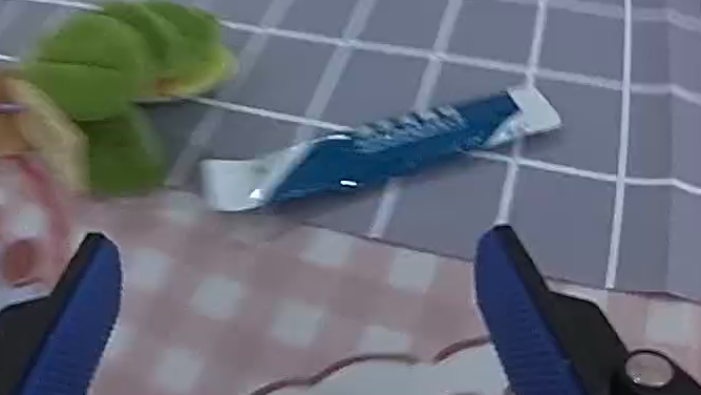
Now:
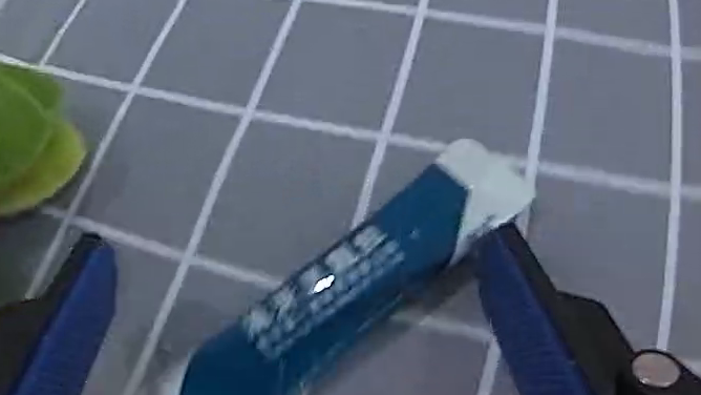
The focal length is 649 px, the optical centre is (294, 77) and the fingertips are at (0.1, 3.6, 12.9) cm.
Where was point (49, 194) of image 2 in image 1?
[205, 89]
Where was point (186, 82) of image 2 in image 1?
[300, 26]
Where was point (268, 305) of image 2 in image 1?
[372, 125]
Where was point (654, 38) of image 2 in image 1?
[616, 2]
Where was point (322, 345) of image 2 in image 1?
[411, 151]
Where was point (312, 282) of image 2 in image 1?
[404, 121]
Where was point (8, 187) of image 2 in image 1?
[183, 76]
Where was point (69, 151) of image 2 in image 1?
[223, 63]
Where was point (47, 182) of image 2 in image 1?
[207, 79]
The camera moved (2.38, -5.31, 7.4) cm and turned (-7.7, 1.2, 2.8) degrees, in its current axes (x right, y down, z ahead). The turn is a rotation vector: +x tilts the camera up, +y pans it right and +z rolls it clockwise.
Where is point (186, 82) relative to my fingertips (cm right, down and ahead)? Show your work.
Same point in image 1: (300, 26)
Lens distortion: small
With the camera's turn undone = (300, 26) rotated by (7.7, -1.2, -2.8) degrees = (282, -63)
Parallax in y = -63 - 82 = -145 px
Pixels from centre = -63 - 77 = -140 px
Depth = (focal length · move down - pixels from centre · move ahead) / parallax = (649 · (-5.31) - (-140) · 7.4) / (-145) = (-3446.19 - (-1036)) / (-145) = -2410.19 / (-145) = 16.6 cm
Right of the camera = (x - centre x) · depth / focal length = (186 - 294) · 16.6 / 649 = -2.8 cm
Down from the camera = (y - centre y) · depth / focal length = (82 - 77) · 16.6 / 649 = 0.1 cm
Offset = (right, down, depth) - fingertips = (-2.8, 0.1, 16.6) - (0.1, 3.6, 12.9) = (-2.9, -3.5, 3.7) cm
Is that point where the fingertips would close? no
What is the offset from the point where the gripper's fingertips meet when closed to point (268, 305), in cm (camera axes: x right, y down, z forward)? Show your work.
Same point in image 1: (372, 125)
Lens distortion: small
With the camera's turn undone = (372, 125) rotated by (7.7, -1.2, -2.8) degrees = (358, 34)
Parallax in y = 34 - 305 = -271 px
Pixels from centre = 34 - 77 = -43 px
Depth = (focal length · move down - pixels from centre · move ahead) / parallax = (649 · (-5.31) - (-43) · 7.4) / (-271) = (-3446.19 - (-318.2)) / (-271) = -3127.99 / (-271) = 11.5 cm
Right of the camera ≈ -0.5 cm
Down from the camera ≈ 4.2 cm
Offset = (right, down, depth) - fingertips = (-0.5, 4.2, 11.5) - (0.1, 3.6, 12.9) = (-0.6, 0.6, -1.4) cm
Is that point where the fingertips would close? yes
